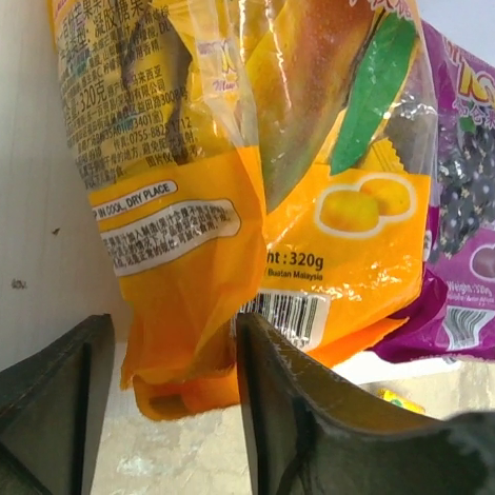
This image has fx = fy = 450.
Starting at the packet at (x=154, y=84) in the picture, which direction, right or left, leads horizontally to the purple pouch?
right
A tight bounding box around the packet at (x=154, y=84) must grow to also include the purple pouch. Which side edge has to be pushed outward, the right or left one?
right
